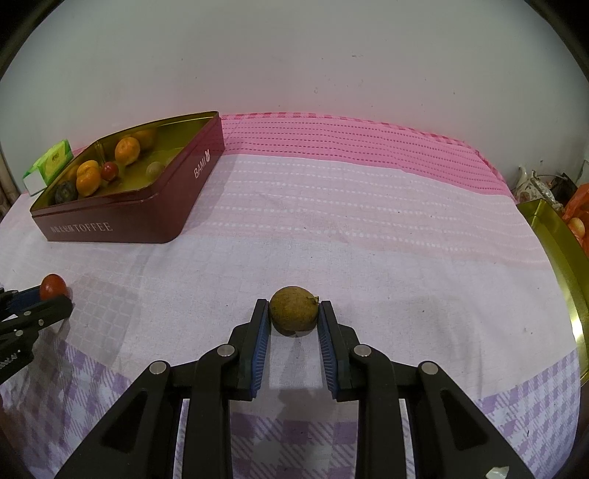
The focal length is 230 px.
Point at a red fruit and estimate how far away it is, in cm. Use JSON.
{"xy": [109, 172], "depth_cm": 21.4}
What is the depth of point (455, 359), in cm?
10.7
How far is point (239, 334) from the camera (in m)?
0.091
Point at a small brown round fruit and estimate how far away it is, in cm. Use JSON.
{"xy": [293, 306], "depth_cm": 11.0}
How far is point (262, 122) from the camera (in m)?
0.318
